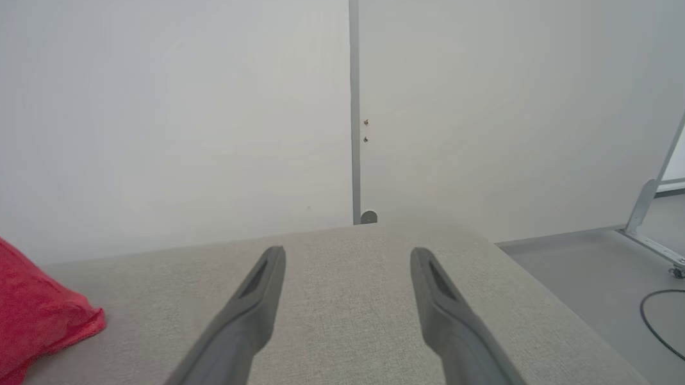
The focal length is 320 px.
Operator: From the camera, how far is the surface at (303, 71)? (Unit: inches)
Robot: 22.7 in
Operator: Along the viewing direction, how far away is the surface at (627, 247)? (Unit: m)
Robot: 1.016 m
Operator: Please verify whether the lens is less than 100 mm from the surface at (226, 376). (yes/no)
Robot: Yes
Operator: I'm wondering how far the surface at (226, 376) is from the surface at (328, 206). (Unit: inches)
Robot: 24.9 in
